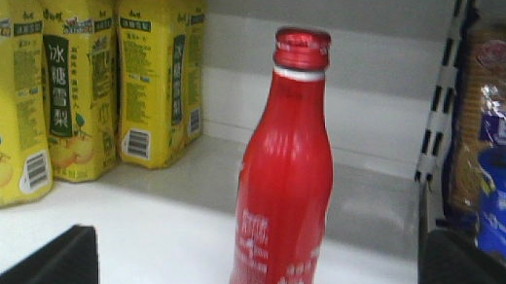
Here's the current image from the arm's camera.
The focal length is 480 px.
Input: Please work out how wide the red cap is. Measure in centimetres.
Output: 2.5 cm, roughly.
